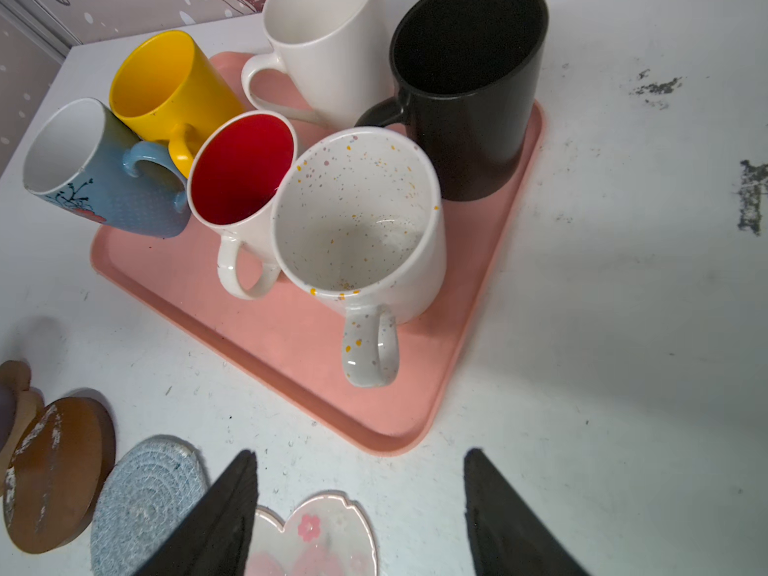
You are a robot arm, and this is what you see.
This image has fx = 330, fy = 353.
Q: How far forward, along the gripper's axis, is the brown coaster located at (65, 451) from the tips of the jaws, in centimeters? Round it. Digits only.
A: 13
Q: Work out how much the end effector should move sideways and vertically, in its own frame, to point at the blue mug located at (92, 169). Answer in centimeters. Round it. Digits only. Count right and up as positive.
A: -19, +5
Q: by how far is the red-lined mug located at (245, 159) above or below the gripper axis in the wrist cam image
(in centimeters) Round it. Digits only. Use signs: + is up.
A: +5
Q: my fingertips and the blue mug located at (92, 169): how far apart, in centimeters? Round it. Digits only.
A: 27
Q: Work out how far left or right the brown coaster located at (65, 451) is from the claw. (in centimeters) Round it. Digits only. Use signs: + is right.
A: -25
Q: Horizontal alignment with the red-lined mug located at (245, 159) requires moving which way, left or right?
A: left
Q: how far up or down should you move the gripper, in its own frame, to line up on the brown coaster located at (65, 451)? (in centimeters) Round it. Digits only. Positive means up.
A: -16
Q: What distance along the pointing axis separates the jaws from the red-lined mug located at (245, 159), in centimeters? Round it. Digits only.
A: 20
